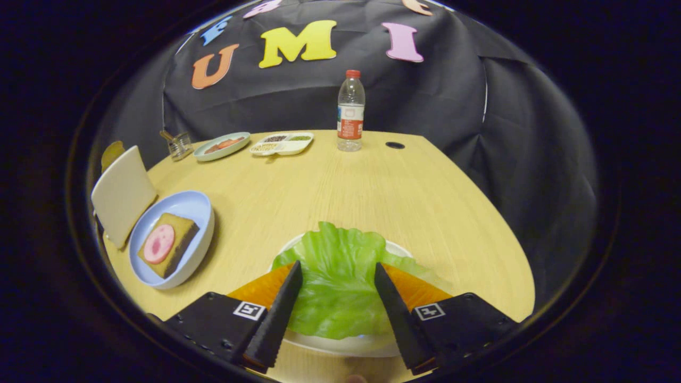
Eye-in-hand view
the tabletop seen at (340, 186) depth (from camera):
300 millimeters
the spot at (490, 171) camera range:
556 millimeters
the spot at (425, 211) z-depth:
245 millimeters
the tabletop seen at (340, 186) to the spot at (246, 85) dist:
768 millimeters
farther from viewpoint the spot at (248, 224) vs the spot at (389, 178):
The spot at (389, 178)
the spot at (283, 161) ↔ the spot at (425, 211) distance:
334 millimeters
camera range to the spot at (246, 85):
530 millimeters
